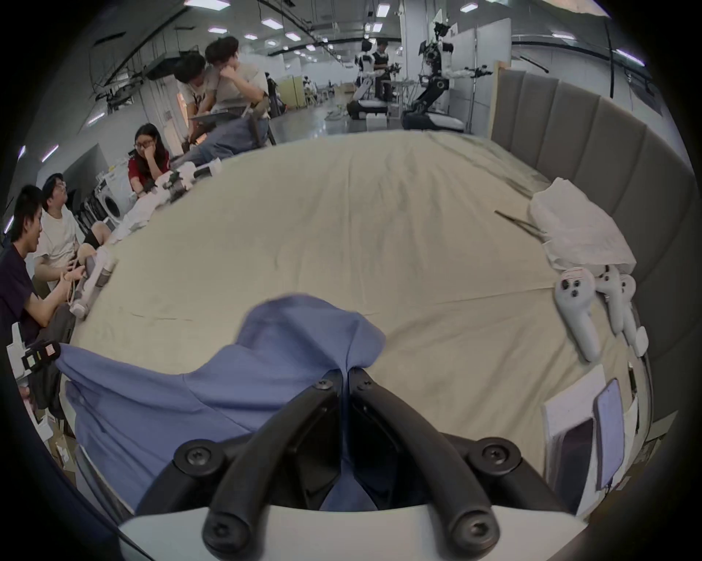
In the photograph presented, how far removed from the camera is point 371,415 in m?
0.07

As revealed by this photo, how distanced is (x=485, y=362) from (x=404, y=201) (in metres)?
0.28

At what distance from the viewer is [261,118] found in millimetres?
972

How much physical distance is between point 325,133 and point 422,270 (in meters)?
3.30

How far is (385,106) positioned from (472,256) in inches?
149.44

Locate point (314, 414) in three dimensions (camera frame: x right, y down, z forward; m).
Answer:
(-0.014, 0.049, 0.066)

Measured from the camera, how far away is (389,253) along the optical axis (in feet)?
0.89

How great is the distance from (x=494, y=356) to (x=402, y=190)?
317 millimetres

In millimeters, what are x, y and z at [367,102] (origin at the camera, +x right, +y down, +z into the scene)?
(268, -3024, 2667)

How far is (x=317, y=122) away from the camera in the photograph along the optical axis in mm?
3225

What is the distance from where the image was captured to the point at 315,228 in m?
0.32

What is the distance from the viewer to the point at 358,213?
1.077 feet

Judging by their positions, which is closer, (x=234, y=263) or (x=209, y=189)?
(x=234, y=263)

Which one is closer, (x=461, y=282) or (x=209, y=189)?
(x=461, y=282)

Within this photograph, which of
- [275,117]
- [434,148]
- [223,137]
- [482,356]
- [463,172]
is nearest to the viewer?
[482,356]

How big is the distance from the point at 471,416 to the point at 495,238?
257 millimetres

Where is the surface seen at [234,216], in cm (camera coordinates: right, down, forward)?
(-24.0, -13.3, 37.3)

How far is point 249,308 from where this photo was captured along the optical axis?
0.24m

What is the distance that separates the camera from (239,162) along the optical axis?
642 mm

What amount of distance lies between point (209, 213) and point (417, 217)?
46.0 cm

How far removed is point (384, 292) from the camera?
236 millimetres

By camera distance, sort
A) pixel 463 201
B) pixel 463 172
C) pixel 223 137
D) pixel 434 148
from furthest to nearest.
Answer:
1. pixel 223 137
2. pixel 434 148
3. pixel 463 172
4. pixel 463 201

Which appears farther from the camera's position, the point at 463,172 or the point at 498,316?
the point at 463,172
